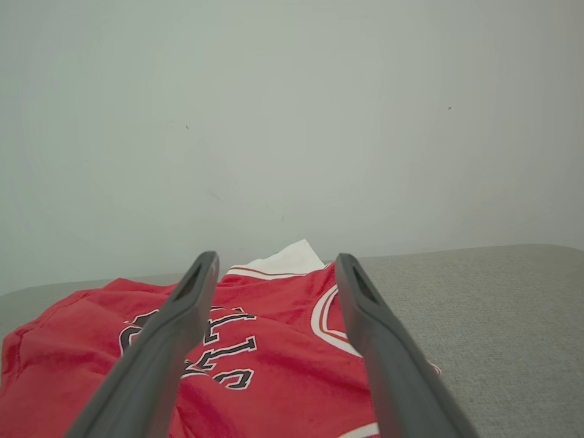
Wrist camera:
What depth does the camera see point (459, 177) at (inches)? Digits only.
26.0
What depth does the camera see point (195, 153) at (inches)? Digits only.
26.8
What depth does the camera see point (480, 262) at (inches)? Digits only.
16.3
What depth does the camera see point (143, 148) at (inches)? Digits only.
26.9
